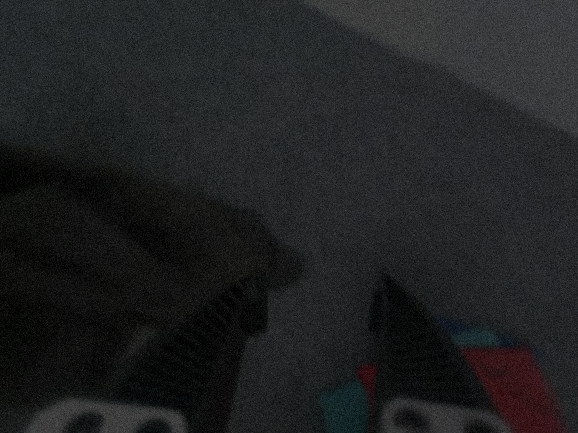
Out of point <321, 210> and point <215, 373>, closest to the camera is point <215, 373>.
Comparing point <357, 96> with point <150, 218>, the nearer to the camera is point <150, 218>.
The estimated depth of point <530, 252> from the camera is 40.5 centimeters.
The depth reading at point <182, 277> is 28.6 centimeters.
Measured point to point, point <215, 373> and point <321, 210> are 28.4 centimeters apart.
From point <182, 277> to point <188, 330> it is 19.4 centimeters.
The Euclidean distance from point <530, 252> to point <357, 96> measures 23.2 centimeters.
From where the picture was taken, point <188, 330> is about 10.1 centimeters away.
